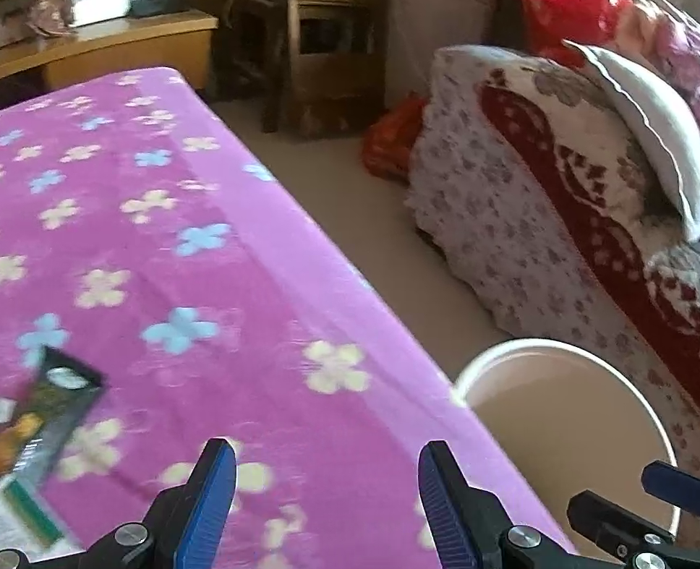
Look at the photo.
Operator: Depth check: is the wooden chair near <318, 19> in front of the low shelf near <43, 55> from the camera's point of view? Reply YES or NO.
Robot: NO.
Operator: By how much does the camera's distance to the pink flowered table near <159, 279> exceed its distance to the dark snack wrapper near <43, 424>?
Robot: 11.5 centimeters.
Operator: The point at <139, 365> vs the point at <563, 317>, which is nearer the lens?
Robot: The point at <139, 365>.
